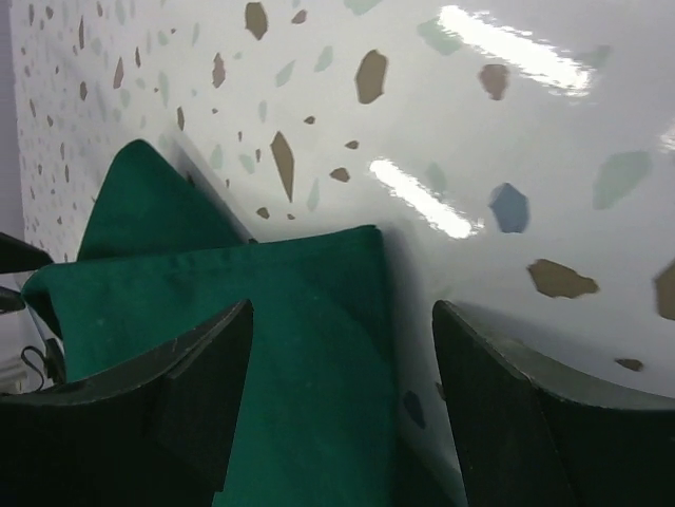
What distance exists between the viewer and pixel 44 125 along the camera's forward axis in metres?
0.445

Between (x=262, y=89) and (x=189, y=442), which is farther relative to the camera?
(x=262, y=89)

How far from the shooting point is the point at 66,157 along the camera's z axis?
0.413 metres

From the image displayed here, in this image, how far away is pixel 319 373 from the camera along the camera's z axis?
0.161 meters

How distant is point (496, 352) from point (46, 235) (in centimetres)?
61.2

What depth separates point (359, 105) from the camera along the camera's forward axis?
15.9 centimetres

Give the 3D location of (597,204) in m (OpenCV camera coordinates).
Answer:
(0.068, -0.015, 0.112)

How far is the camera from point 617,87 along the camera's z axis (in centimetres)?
10.4

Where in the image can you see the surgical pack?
(211, 306)

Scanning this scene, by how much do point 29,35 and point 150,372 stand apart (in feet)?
1.667

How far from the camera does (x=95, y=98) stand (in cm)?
33.4

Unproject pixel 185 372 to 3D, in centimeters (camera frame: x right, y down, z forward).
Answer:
(-3.4, 2.3, 8.6)

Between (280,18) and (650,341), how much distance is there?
181mm

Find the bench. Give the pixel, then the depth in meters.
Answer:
(476, 127), 0.130 meters

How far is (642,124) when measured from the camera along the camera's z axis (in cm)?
10.2

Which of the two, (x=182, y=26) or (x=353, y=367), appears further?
(x=182, y=26)

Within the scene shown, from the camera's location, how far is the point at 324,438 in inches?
6.18

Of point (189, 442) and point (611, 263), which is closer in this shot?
point (189, 442)

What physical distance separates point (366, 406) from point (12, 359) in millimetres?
944
